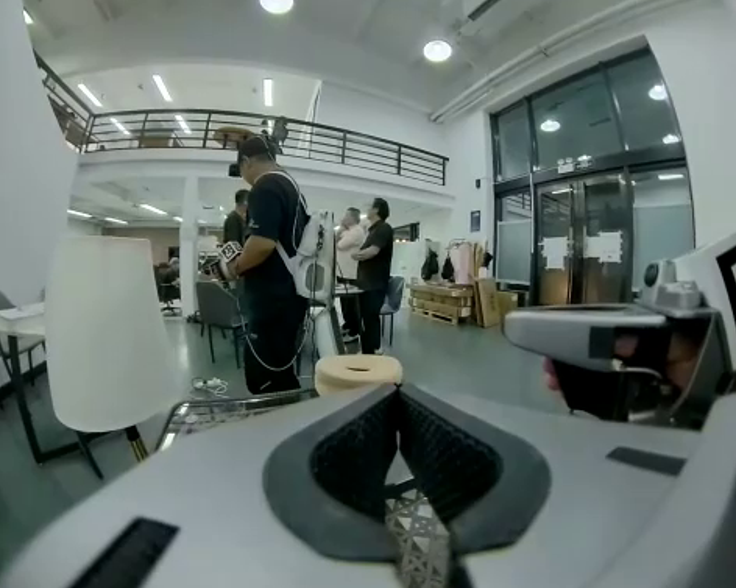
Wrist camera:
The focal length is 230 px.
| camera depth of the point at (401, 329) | 11 ft |
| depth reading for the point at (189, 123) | 11 ft |
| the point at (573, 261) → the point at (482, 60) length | 14 ft |
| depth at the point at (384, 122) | 15 ft |
